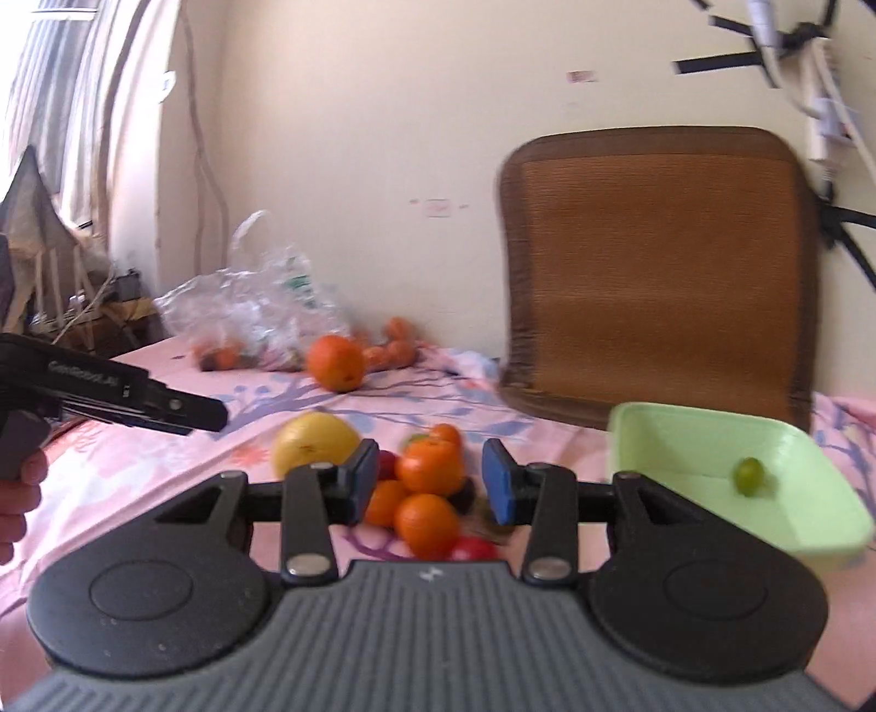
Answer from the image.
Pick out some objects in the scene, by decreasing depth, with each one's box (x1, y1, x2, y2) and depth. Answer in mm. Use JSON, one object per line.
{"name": "orange fruit", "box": [384, 317, 416, 342], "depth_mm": 563}
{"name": "orange fruit", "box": [351, 329, 371, 350], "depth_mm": 554}
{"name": "orange fruit", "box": [385, 341, 417, 368], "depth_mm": 551}
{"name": "clear plastic bag", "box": [156, 211, 350, 371], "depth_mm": 537}
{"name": "orange fruit", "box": [363, 346, 390, 372], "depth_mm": 527}
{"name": "orange fruit", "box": [214, 342, 241, 370], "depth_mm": 501}
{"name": "orange fruit", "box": [307, 335, 366, 393], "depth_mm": 429}
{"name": "brown mesh chair", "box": [500, 127, 819, 429], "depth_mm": 374}
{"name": "orange fruit", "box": [429, 423, 463, 450], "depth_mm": 307}
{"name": "yellow fruit", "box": [270, 411, 361, 479], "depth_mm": 231}
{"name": "orange fruit", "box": [364, 480, 410, 528], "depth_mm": 226}
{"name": "small green fruit", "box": [733, 457, 766, 497], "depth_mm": 223}
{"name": "orange fruit", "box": [396, 437, 465, 497], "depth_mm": 220}
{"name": "orange fruit", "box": [394, 494, 460, 561], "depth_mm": 194}
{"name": "red fruit", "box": [449, 536, 500, 561], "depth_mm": 184}

